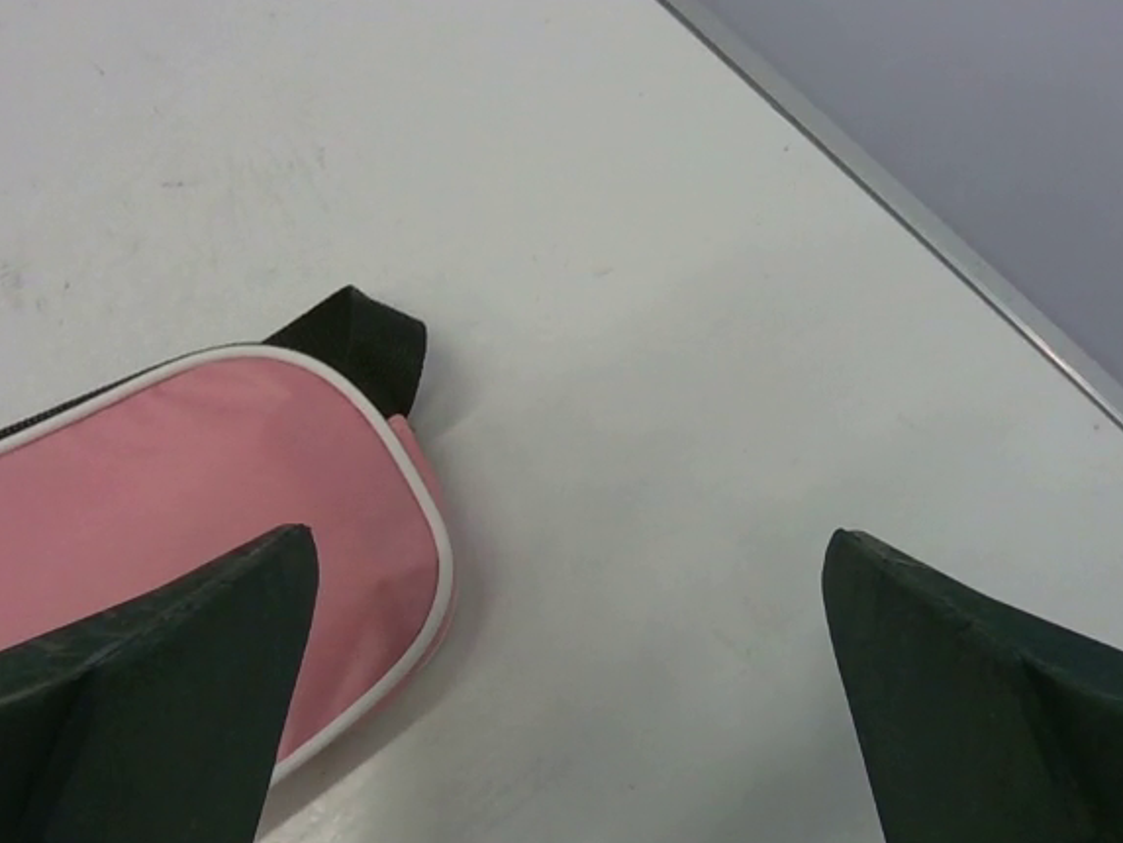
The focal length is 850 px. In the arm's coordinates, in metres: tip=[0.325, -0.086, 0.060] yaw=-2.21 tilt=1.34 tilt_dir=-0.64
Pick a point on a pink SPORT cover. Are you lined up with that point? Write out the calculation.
Pink SPORT cover: at (236, 444)
Going straight down, the gripper lands at: (561, 642)
Gap right in the image ≈ -0.087 m
Gap up in the image ≈ 0.050 m
Image right, in the arm's axes = (cos(yaw), sin(yaw)) = (cos(-2.21), sin(-2.21)) = (-0.597, -0.803)
Image up, in the arm's axes = (-sin(yaw), cos(yaw)) = (0.803, -0.597)
Move = gap right · image right + gap up · image up = -0.087 · (-0.597, -0.803) + 0.050 · (0.803, -0.597) = (0.092, 0.040) m
Target = tip + move = (0.325, -0.086) + (0.092, 0.040) = (0.417, -0.046) m
Distance to move = √(0.092² + 0.040²) = 0.100 m
Lined up (within 0.02 m)? 0.100 ≥ 0.02, so no
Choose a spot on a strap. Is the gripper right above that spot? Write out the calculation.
Strap: at (357, 336)
Going straight down, the gripper lands at: (561, 642)
Gap right in the image ≈ -0.055 m
Gap up in the image ≈ 0.075 m
Image right, in the arm's axes = (cos(yaw), sin(yaw)) = (cos(-2.21), sin(-2.21)) = (-0.597, -0.803)
Image up, in the arm's axes = (-sin(yaw), cos(yaw)) = (0.803, -0.597)
Move = gap right · image right + gap up · image up = -0.055 · (-0.597, -0.803) + 0.075 · (0.803, -0.597) = (0.093, -0.001) m
Target = tip + move = (0.325, -0.086) + (0.093, -0.001) = (0.418, -0.087) m
Distance to move = √(0.093² + (-0.001)²) = 0.093 m
Lined up (within 0.02 m)? 0.093 ≥ 0.02, so no
